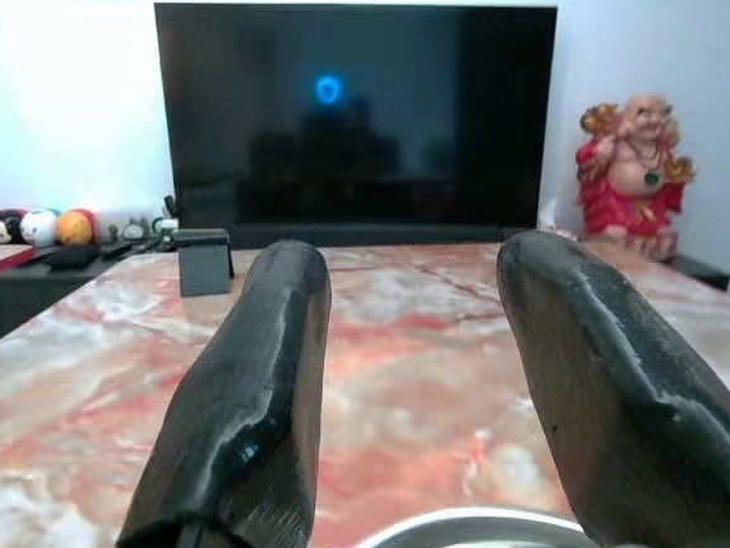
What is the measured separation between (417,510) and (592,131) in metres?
1.38

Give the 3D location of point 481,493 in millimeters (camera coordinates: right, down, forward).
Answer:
(71, 133, 304)

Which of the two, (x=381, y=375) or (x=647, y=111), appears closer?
(x=381, y=375)

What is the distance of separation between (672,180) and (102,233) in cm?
172.4

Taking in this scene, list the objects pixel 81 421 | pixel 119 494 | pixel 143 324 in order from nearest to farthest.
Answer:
pixel 119 494 → pixel 81 421 → pixel 143 324

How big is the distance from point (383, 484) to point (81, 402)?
267 mm

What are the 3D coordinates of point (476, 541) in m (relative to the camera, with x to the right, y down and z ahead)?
(0.052, 0.124, 0.232)

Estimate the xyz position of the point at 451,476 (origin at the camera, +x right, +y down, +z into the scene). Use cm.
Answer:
(5.5, 12.9, 31.9)

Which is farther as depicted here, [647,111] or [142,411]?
[647,111]

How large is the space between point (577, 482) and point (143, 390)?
42.5 cm

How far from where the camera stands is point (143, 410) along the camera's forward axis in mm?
402

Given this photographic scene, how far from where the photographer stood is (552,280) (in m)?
0.08

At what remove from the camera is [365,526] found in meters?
0.28

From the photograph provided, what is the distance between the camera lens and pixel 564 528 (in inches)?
9.28

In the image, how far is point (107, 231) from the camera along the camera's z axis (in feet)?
5.37

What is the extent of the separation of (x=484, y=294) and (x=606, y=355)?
59.5 centimetres

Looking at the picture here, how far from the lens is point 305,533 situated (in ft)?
0.25

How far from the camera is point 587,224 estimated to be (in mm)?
1465

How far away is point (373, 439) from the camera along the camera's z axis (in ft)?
1.17

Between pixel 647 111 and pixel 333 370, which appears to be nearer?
pixel 333 370

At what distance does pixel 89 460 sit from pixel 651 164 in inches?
57.79

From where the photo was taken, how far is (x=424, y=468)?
1.074ft

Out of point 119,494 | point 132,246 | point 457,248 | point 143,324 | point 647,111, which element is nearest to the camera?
point 119,494
